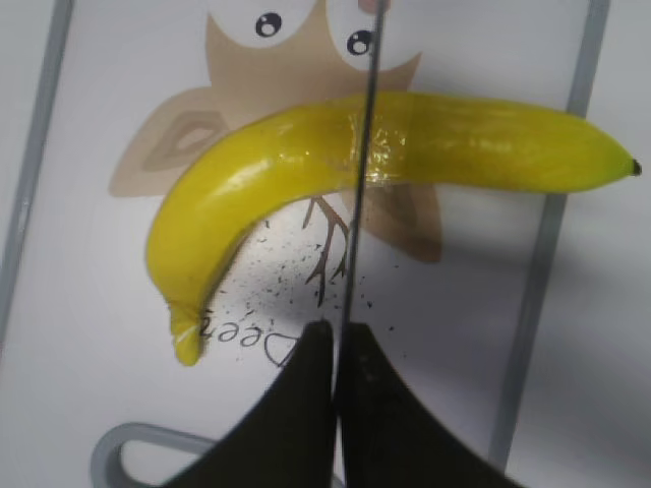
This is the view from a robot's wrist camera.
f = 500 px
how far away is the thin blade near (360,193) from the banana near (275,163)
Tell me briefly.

35 mm

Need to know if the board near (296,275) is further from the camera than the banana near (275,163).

Yes

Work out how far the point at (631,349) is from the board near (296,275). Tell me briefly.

It's about 140 mm.

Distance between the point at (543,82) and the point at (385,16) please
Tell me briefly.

67 mm

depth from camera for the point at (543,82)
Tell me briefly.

The depth is 197 mm.

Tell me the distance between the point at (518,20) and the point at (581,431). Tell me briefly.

About 169 mm.

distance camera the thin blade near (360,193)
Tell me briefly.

I'd say 189 mm.

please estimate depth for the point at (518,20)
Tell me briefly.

It's roughly 196 mm from the lens.

